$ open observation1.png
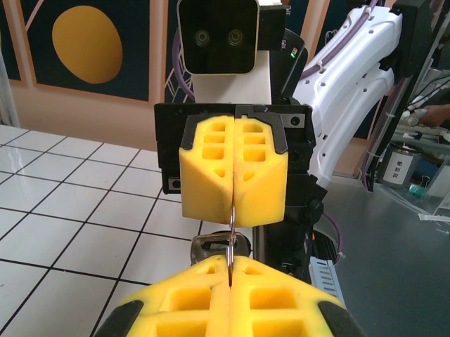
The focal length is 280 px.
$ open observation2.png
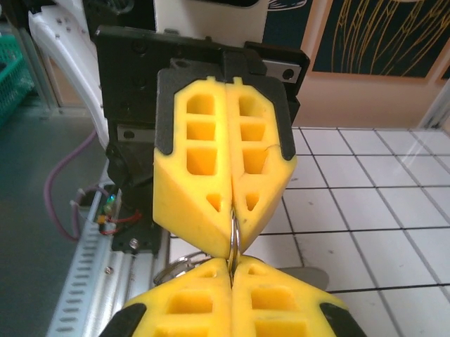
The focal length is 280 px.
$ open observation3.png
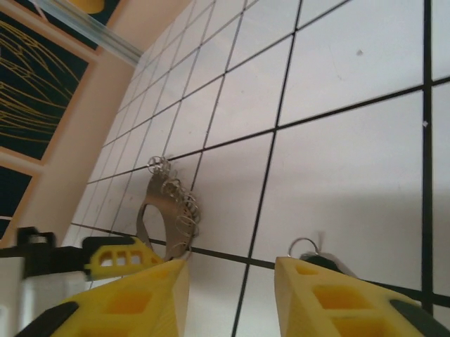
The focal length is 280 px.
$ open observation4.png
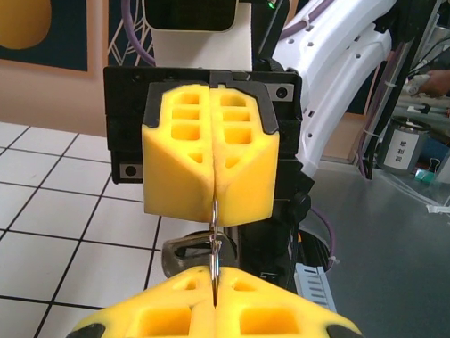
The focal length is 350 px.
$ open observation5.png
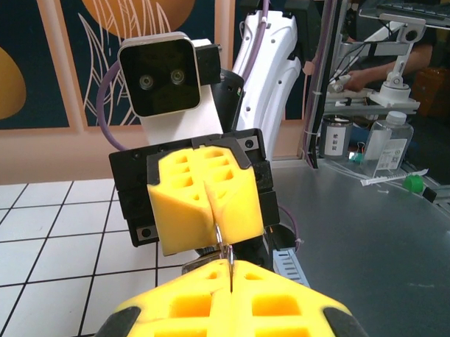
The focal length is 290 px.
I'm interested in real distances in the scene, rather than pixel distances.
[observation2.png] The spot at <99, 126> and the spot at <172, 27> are 285 millimeters apart.
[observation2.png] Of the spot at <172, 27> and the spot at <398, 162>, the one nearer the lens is the spot at <172, 27>.
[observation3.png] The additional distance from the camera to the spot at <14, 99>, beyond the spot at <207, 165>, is 403 millimeters.
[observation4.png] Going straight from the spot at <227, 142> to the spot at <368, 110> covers 700 millimeters.
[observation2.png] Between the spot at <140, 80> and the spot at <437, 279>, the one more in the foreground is the spot at <140, 80>.
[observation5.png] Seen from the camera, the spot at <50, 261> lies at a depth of 485 millimeters.
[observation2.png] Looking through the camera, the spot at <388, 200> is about 529 millimeters away.
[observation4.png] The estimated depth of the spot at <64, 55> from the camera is 691 millimeters.
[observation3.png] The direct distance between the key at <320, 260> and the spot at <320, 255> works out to 4 millimeters.
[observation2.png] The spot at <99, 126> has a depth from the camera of 372 millimeters.
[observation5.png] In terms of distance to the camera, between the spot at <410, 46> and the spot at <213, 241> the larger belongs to the spot at <410, 46>.
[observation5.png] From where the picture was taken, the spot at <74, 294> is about 433 millimeters away.
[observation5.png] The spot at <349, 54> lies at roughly 678 millimeters from the camera.
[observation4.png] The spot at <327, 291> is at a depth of 475 millimeters.
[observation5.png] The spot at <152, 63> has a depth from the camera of 165 millimeters.
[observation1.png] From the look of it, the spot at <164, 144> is 177 millimeters from the camera.
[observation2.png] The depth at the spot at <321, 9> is 585 millimeters.
